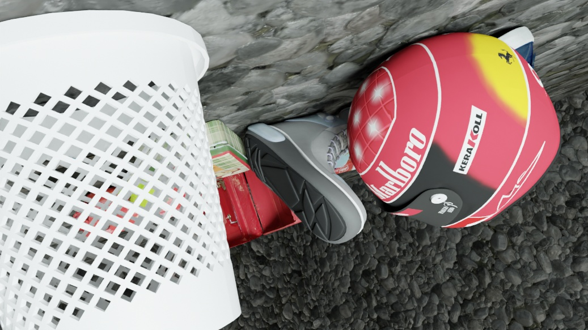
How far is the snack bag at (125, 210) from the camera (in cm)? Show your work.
Endpoints: (72, 216), (178, 189)
Physical size ≈ 17.6 cm
Size in pixels = sqrt((178 - 72)^2 + (216 - 189)^2) = 109 px
Focal length ≈ 520 px
Depth = focal length * physical size / size in pixels = 520 * 17.6 / 109 = 84.0 cm
